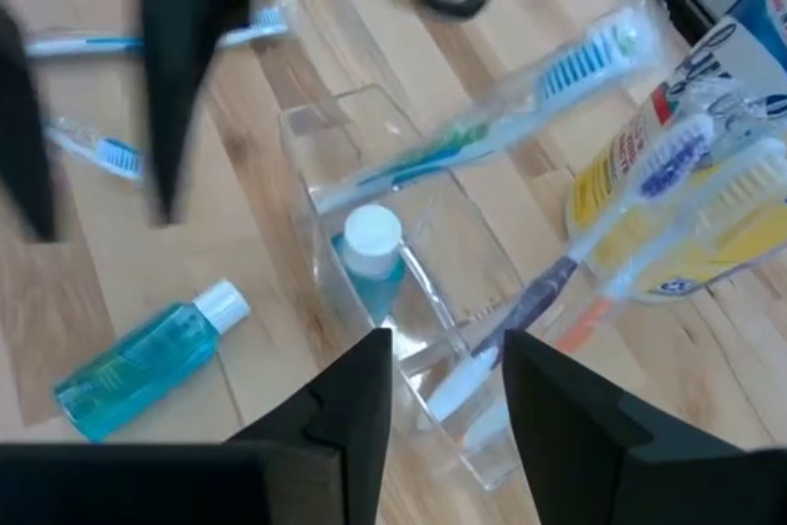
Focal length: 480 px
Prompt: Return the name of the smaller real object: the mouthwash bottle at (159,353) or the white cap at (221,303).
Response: The white cap.

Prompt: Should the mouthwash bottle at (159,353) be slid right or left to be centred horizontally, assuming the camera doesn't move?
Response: Right.

